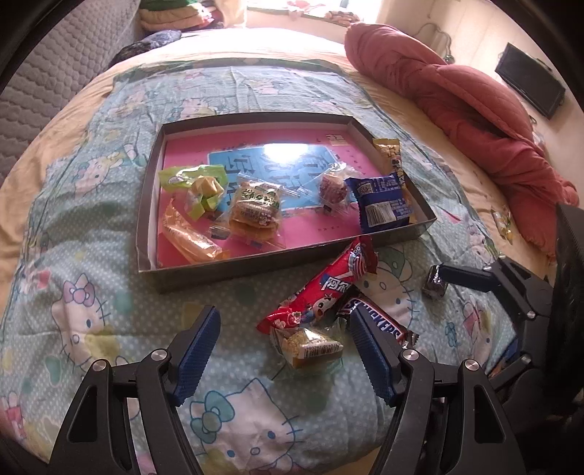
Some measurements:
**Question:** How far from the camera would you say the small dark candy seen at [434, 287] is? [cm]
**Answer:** The camera is 19.5 centimetres from the small dark candy seen at [434, 287].

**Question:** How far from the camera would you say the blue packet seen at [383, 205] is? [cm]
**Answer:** The camera is 20.8 centimetres from the blue packet seen at [383, 205].

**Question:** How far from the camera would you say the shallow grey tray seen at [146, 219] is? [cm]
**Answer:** The camera is 17.3 centimetres from the shallow grey tray seen at [146, 219].

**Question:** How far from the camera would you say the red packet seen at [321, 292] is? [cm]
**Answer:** The camera is 16.1 centimetres from the red packet seen at [321, 292].

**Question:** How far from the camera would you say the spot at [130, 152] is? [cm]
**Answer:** The camera is 24.0 centimetres from the spot at [130, 152].

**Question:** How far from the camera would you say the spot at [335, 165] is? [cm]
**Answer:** The camera is 22.4 centimetres from the spot at [335, 165].

